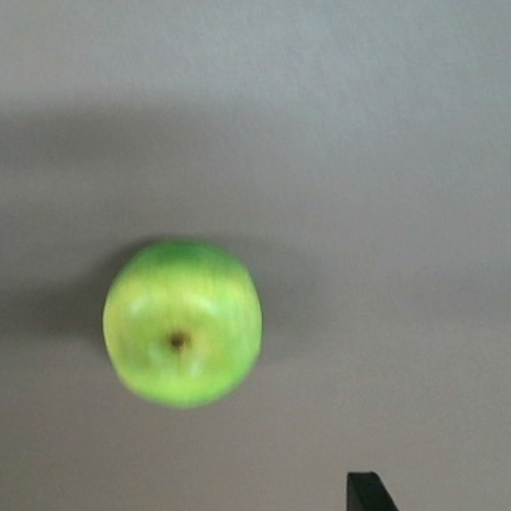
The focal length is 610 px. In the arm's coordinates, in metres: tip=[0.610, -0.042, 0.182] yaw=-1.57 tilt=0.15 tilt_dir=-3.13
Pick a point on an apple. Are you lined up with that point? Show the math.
Apple: pixel (183, 306)
Where the gripper would land: (182, 326)
Offset right in the image ≈ 0.000 m
Offset up in the image ≈ 0.010 m
Image right, in the arm's axes = (cos(yaw), sin(yaw)) = (cos(-1.57), sin(-1.57)) = (0.001, -1.000)
Image up, in the arm's axes = (-sin(yaw), cos(yaw)) = (1.000, 0.001)
Move = offset right × image right + offset up × image up = 0.000 × (0.001, -1.000) + 0.010 × (1.000, 0.001) = (0.010, 0.000) m
Target = tip + move = (0.610, -0.042) + (0.010, 0.000) = (0.620, -0.042) m
Distance to move = √(0.010² + 0.000²) = 0.010 m
Lined up (within 0.02 m)? 0.010 < 0.02, so yes
